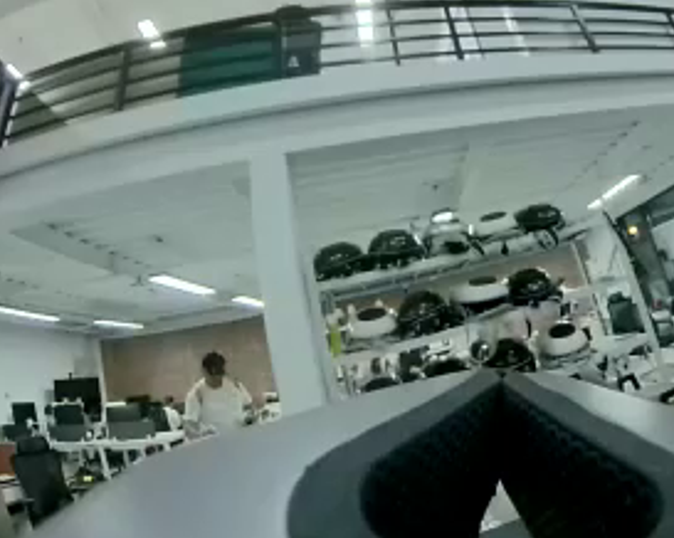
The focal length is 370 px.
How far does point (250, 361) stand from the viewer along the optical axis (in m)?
7.035

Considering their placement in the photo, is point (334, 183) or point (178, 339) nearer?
point (334, 183)

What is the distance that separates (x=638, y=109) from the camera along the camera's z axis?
2045 millimetres

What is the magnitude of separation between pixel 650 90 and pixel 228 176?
10.702 ft

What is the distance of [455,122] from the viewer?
2.184 meters

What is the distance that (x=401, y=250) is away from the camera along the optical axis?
7.091 feet

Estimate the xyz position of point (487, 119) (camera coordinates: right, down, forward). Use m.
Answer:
(0.930, -0.966, 2.153)

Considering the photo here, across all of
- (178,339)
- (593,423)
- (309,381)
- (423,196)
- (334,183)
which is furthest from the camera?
(178,339)

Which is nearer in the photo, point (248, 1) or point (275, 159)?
point (275, 159)

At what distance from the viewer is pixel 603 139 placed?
3090 millimetres

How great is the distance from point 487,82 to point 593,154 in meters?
2.318

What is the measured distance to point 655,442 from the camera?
54mm

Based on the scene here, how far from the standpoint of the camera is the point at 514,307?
2055 millimetres

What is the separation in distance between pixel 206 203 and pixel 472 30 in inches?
109.52

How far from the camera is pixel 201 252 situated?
15.508ft

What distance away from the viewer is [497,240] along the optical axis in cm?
208.0

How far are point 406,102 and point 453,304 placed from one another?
1.338 metres

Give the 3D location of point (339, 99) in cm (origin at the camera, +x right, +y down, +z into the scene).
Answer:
(-3.3, -104.2, 225.9)

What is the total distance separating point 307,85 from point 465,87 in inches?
40.60

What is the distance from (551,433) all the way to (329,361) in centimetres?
213.2

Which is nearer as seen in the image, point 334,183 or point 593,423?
point 593,423

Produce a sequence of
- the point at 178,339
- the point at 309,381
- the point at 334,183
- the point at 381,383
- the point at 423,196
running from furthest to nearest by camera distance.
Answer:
the point at 178,339 → the point at 423,196 → the point at 334,183 → the point at 381,383 → the point at 309,381

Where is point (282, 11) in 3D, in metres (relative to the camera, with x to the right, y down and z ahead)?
(-0.593, -2.044, 2.769)
